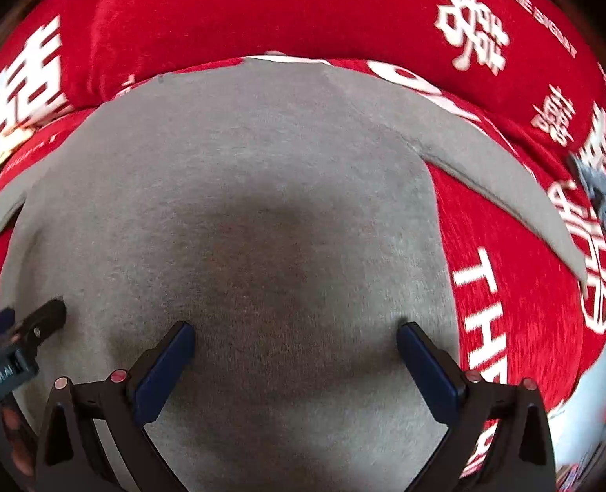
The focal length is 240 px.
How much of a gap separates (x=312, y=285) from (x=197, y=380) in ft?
0.249

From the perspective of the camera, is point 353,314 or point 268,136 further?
point 268,136

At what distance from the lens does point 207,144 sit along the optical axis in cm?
16.5

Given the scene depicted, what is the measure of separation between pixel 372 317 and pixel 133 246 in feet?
0.472

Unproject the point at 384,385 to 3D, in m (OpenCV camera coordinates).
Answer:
(0.041, 0.068, 0.100)

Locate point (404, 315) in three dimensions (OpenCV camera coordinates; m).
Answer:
(0.053, 0.035, 0.114)

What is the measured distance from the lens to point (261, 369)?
0.333 ft

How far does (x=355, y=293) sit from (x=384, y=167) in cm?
9.3

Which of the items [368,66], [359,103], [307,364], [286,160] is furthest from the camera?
[368,66]

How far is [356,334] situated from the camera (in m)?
0.110

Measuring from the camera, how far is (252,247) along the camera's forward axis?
0.127 metres

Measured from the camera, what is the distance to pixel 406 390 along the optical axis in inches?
3.89

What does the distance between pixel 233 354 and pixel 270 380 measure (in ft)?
0.070

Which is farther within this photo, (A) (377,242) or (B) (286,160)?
(B) (286,160)

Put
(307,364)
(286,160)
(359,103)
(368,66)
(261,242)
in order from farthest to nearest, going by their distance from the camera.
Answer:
(368,66)
(359,103)
(286,160)
(261,242)
(307,364)

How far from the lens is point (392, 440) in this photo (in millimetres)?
88

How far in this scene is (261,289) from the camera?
11.8cm

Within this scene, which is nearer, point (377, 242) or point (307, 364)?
point (307, 364)

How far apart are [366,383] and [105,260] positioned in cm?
16.9

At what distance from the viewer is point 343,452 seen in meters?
0.085

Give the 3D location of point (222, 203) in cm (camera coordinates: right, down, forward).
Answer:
(-4.8, -2.6, 13.9)

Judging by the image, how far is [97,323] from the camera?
101 millimetres

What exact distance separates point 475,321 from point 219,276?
0.151 m
